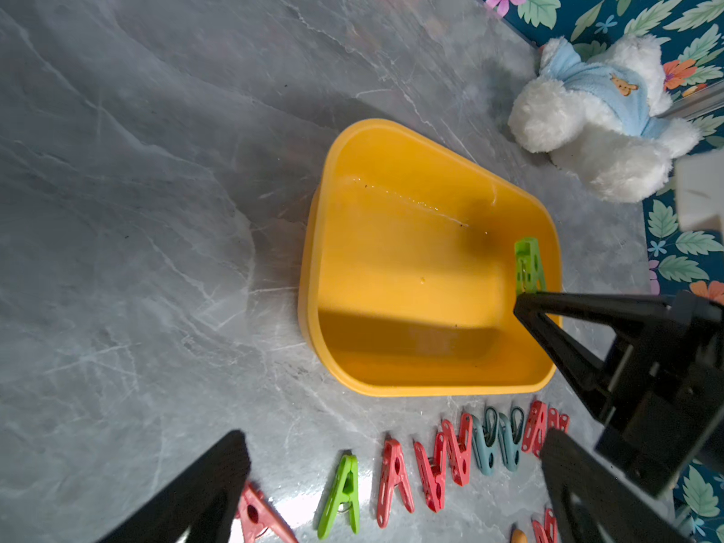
How far sideways must you move the gripper to be aligned with the red plastic clothespin at (431,470) in cm? Use a full sentence. Measured left/right from the fingertips, the red plastic clothespin at (431,470) sits 2.7 cm to the right.
Estimate how far the green clothespin at (344,492) sits to the left or right of the gripper tips. Give it in cm. Use a full sentence. Measured sideways from the fingers, the position of the green clothespin at (344,492) is 4.1 cm to the left.
20 cm forward along the gripper axis — would that still leave it short of the red plastic clothespin at (431,470)? No
Checking: how far is the green clothespin at (344,492) from my camera right now in cm? Use a full sentence. From the viewpoint of this photo, the green clothespin at (344,492) is 22.0 cm away.
